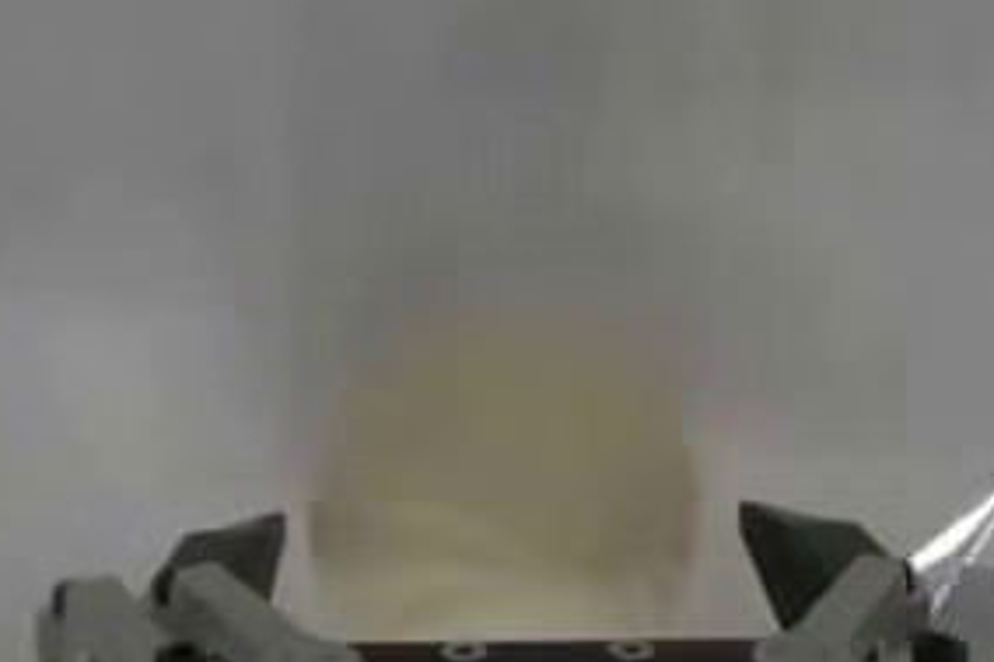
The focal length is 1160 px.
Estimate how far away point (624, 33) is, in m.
0.248
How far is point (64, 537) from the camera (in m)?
0.227
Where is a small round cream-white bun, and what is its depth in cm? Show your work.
Location: (495, 464)
Edge pixels: (320, 483), (695, 470)
Size in the image = sqrt((695 - 320)^2 + (483 - 470)^2) = 375 px
Physical size ≈ 8.5 cm
Depth = focal length * physical size / size in the image = 1160 * 8.5 / 375 = 26.3 cm
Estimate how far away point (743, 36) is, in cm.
25.5
